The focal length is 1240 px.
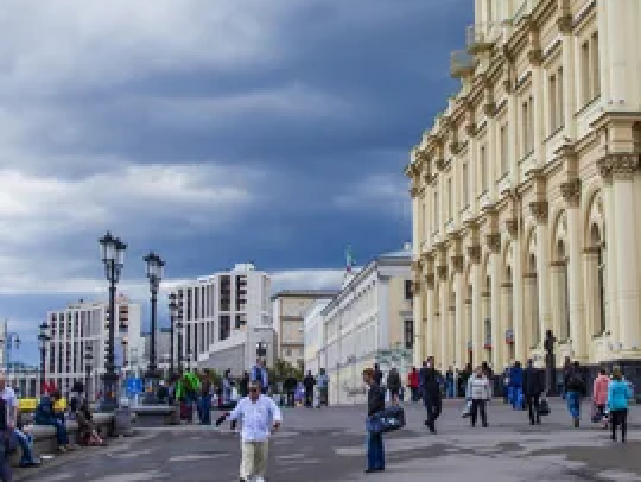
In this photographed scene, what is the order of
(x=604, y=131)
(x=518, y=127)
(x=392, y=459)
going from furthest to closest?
1. (x=518, y=127)
2. (x=604, y=131)
3. (x=392, y=459)

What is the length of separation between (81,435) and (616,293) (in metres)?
16.8

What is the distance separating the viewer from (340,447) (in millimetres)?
26107

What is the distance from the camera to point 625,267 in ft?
126

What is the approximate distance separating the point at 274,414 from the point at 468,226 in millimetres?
41759

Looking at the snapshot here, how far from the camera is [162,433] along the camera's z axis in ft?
128

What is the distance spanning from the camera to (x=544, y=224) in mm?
47087

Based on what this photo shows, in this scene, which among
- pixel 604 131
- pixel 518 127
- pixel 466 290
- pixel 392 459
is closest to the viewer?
pixel 392 459

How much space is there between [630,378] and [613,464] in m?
19.7

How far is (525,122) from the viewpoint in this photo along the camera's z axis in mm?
50880

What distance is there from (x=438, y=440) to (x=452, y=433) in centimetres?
251

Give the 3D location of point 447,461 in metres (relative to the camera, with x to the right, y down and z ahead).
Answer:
(2.11, 3.64, 20.63)

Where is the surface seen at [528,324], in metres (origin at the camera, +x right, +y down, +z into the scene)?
(8.34, 3.33, 49.51)

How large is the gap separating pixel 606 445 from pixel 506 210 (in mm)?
30269

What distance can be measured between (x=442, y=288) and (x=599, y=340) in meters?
25.8

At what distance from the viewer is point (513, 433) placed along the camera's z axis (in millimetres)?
27509

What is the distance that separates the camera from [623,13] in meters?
38.8

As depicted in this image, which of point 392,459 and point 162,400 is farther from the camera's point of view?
point 162,400

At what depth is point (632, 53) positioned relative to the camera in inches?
1523

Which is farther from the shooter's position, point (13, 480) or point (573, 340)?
point (573, 340)

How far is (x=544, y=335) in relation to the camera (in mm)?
45354

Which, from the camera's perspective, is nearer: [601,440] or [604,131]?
[601,440]

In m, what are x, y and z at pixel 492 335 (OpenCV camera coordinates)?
(7.79, 4.29, 55.95)
